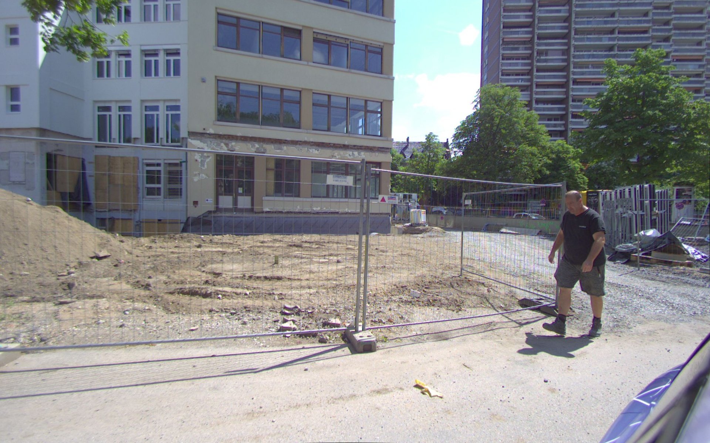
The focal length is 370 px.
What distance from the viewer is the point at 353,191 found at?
31287 mm

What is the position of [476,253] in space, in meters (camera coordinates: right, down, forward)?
(4.60, 1.27, 13.40)

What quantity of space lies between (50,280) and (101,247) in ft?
9.04

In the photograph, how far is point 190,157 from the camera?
69.1ft

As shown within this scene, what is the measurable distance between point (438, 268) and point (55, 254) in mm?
8986

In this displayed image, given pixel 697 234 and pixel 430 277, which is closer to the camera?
pixel 430 277

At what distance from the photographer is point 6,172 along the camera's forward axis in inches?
968

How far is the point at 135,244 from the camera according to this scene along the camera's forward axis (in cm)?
1278

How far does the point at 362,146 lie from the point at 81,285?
20.5 m

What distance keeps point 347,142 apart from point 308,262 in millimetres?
16119

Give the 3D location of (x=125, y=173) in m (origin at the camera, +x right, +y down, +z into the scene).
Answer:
(-16.66, -3.13, 27.27)

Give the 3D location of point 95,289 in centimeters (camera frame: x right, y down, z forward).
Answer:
(-435, 120, 628)

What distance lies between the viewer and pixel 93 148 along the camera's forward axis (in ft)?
90.4

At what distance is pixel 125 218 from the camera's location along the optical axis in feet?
90.5

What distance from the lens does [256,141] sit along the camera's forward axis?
22.5 meters

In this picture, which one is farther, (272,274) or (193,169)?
(193,169)

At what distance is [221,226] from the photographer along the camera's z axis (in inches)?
858

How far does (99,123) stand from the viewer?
29.0 meters

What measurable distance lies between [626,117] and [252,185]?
23.0 metres

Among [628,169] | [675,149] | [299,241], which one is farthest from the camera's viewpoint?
[628,169]

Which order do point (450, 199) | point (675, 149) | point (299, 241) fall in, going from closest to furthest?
1. point (299, 241)
2. point (675, 149)
3. point (450, 199)

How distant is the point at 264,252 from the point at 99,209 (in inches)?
904

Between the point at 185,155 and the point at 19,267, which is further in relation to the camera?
the point at 185,155
